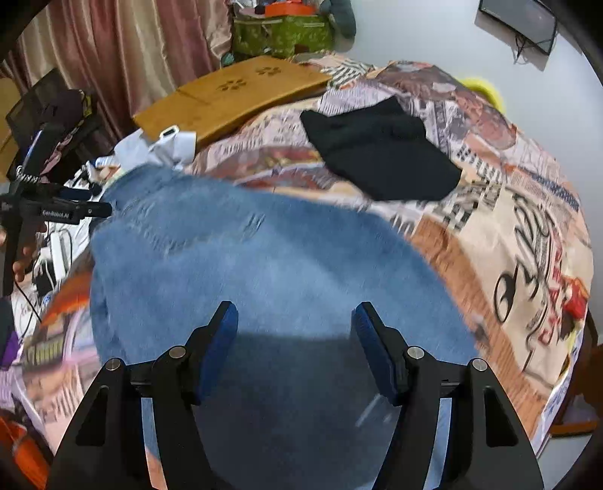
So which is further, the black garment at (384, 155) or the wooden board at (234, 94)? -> the wooden board
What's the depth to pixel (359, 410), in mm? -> 87 mm
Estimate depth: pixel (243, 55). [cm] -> 119.2 cm
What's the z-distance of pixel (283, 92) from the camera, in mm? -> 486 mm
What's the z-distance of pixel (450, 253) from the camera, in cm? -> 19.9 cm
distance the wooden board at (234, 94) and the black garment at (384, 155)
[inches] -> 16.1 in
